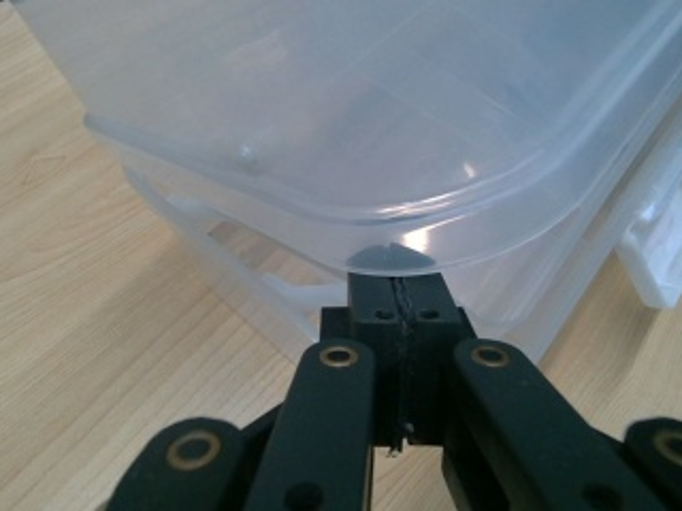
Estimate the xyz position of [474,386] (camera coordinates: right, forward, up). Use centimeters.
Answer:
(1.9, 6.6, -1.9)

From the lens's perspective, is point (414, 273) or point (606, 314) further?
point (606, 314)

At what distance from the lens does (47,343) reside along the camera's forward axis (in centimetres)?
25.5

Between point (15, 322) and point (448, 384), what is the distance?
27.4 centimetres

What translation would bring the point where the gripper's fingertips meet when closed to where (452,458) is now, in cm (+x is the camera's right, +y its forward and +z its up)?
(0.9, -3.8, -2.6)

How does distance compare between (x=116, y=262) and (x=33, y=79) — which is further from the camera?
(x=33, y=79)

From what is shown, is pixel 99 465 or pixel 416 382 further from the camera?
pixel 99 465

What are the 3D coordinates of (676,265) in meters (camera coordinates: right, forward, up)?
(0.163, 0.224, -0.005)

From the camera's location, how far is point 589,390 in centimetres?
25.5

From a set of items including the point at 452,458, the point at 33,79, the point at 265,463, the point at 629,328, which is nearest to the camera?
the point at 265,463

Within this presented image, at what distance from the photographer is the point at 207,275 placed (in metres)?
0.278

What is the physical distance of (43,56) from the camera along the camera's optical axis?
0.361 metres

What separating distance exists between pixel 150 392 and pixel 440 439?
0.206 meters

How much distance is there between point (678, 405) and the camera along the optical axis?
0.825ft

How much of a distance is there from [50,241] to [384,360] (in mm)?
277

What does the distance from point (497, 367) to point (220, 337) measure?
213 mm

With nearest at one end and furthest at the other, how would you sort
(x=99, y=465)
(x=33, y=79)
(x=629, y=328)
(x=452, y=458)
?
(x=452, y=458) < (x=99, y=465) < (x=629, y=328) < (x=33, y=79)

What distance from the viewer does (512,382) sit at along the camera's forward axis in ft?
0.218

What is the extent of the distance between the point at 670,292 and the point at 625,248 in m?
0.039

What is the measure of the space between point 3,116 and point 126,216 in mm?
135

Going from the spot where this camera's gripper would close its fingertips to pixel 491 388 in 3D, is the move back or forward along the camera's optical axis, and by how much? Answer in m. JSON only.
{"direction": "back", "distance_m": 0.049}

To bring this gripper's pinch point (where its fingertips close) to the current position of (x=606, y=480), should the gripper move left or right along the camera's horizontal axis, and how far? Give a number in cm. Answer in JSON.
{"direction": "right", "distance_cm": 1.9}

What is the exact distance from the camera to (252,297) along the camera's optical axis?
0.271 meters

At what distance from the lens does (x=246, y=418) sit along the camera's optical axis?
24.1 centimetres

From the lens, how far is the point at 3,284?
27.0 centimetres

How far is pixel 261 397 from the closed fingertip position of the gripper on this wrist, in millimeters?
158

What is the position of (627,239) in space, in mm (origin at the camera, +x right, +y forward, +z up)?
(125, 202, 7)
